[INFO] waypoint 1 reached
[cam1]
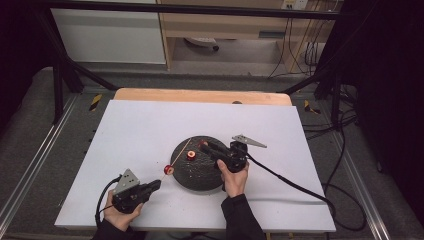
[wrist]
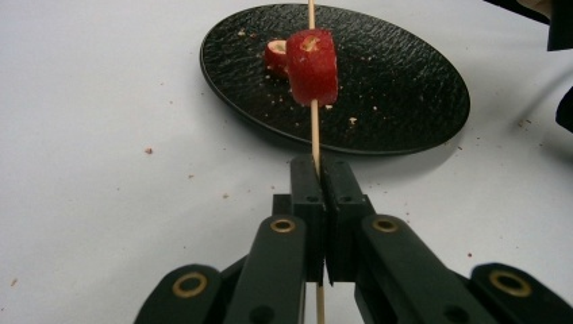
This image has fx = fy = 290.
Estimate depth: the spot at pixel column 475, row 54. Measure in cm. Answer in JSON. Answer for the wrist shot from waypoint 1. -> {"answer_cm": 32.3}
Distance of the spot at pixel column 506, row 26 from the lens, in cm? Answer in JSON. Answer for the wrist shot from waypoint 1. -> {"answer_cm": 39.4}
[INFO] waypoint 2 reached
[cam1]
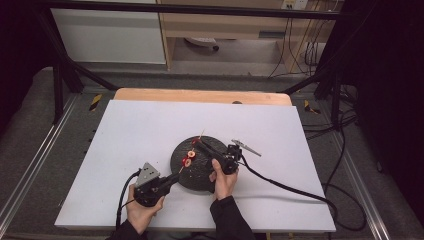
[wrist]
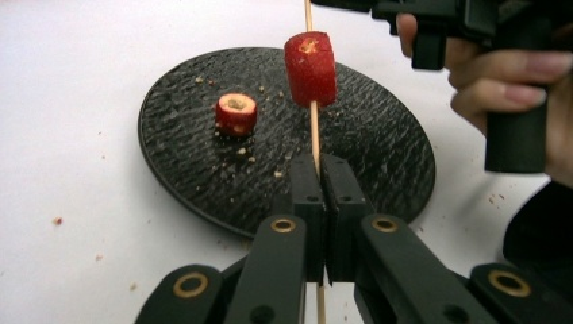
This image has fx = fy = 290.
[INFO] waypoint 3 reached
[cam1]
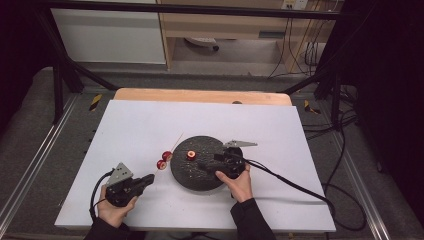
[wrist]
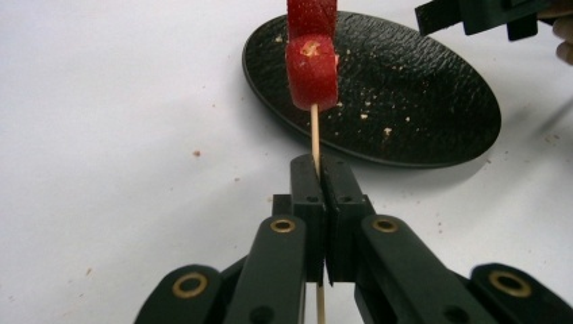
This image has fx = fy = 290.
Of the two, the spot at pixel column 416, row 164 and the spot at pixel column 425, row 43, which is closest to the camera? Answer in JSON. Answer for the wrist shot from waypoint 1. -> {"answer": "spot at pixel column 416, row 164"}
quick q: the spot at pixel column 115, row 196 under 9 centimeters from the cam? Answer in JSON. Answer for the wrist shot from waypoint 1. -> {"answer": false}
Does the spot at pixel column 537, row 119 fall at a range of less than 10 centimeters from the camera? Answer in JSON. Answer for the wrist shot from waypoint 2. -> {"answer": false}
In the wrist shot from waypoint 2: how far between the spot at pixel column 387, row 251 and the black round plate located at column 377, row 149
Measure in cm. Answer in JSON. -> {"answer_cm": 17.1}
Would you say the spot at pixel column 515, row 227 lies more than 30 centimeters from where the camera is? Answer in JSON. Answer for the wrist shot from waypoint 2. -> {"answer": false}
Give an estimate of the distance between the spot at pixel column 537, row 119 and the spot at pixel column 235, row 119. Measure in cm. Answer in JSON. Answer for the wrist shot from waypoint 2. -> {"answer_cm": 16.2}
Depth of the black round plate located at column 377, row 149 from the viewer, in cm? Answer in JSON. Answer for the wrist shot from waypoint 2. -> {"answer_cm": 22.1}
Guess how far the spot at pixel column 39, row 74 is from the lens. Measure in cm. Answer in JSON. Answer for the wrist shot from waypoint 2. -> {"answer_cm": 22.7}
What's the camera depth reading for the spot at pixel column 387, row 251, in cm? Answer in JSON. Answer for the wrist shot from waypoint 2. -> {"answer_cm": 5.9}
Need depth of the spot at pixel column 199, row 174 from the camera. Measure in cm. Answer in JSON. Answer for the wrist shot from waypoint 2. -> {"answer_cm": 16.8}
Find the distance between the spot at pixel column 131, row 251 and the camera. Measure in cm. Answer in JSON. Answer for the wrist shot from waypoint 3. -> {"answer_cm": 14.1}
